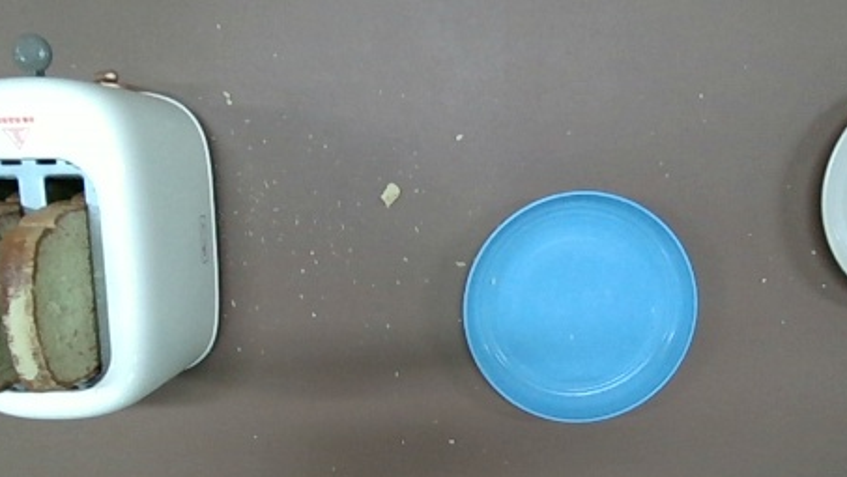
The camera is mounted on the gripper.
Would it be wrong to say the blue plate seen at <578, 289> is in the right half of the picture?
No.

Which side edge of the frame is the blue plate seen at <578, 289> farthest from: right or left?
Left.

